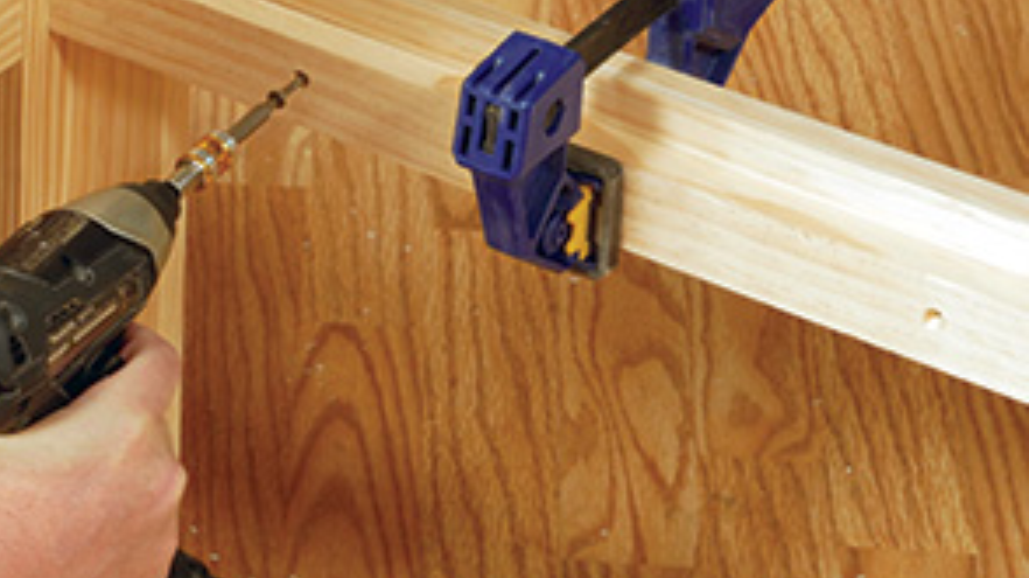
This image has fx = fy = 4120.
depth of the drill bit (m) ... 1.77
